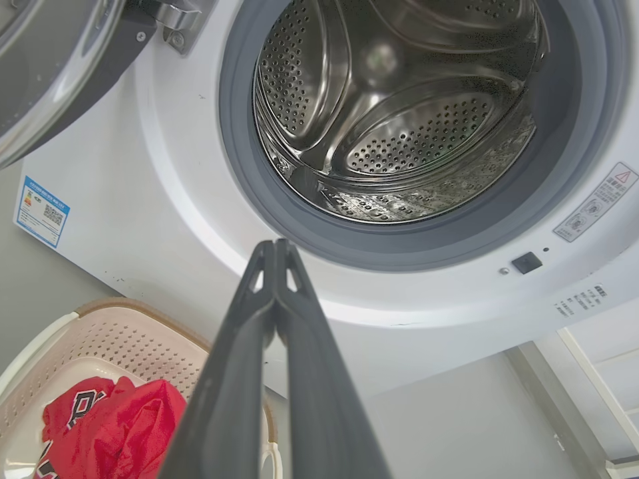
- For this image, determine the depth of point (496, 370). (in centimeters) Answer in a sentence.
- From where the picture was taken, point (496, 370) is about 139.1 cm away.
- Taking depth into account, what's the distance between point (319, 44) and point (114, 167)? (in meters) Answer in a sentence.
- The Euclidean distance from point (319, 44) to point (114, 167) measures 0.450 m.
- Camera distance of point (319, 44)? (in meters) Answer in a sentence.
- The z-distance from the camera to point (319, 44) is 0.606 m.
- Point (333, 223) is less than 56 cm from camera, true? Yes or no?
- Yes
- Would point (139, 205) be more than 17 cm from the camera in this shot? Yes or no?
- Yes
